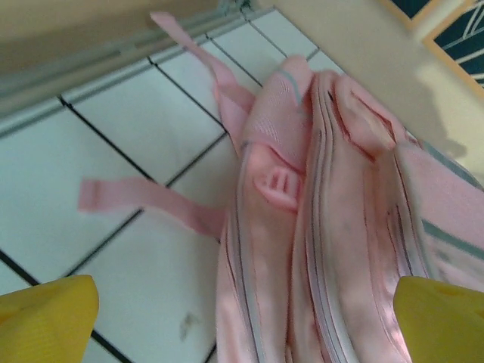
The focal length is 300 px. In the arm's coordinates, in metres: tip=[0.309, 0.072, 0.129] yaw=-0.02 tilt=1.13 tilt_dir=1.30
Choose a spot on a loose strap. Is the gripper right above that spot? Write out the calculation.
Loose strap: pixel (144, 200)
Spot straight below the gripper: (149, 338)
Error right in the picture: about -0.021 m
Error up in the picture: about 0.090 m
Picture right, in the arm's axes = (cos(yaw), sin(yaw)) = (cos(-0.02), sin(-0.02)) = (1.000, -0.020)
Picture up, in the arm's axes = (-sin(yaw), cos(yaw)) = (0.020, 1.000)
Move = error right * picture right + error up * picture up = -0.021 * (1.000, -0.020) + 0.090 * (0.020, 1.000) = (-0.019, 0.090) m
New position = tip + move = (0.309, 0.072) + (-0.019, 0.090) = (0.290, 0.162) m
Distance to move = sqrt((-0.019)^2 + 0.090^2) = 0.092 m
Lined up (within 0.02 m)? 0.092 >= 0.02, so no
